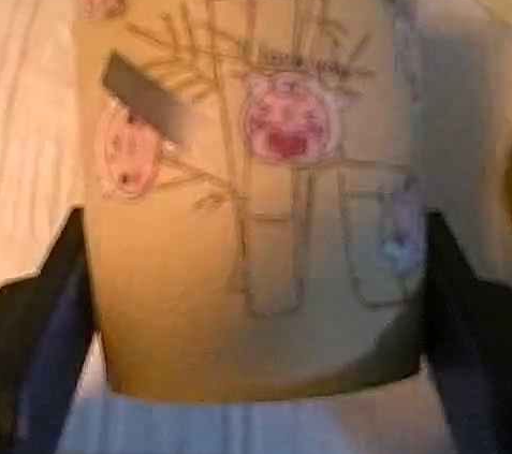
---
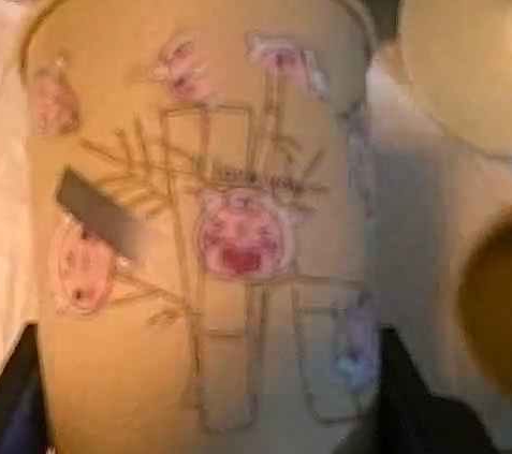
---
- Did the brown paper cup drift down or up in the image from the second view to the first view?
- Up
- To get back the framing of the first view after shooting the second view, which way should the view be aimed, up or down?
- Down
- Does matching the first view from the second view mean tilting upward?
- No
